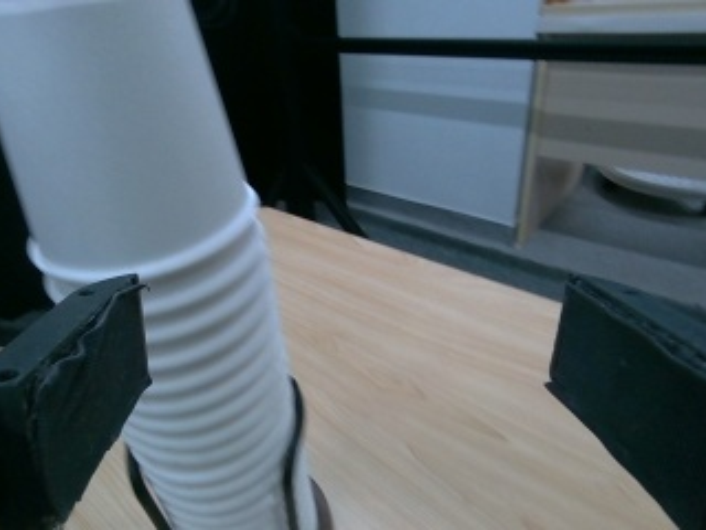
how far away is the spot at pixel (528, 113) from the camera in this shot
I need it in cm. It's 154.6 cm away.
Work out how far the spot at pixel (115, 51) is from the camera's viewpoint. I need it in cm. About 13.3 cm from the camera.
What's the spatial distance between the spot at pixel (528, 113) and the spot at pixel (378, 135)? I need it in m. ~0.537 m
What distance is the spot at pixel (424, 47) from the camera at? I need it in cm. Roughly 129.2 cm.
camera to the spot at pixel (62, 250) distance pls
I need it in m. I'd say 0.154 m.
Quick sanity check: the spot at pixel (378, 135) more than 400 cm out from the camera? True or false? false
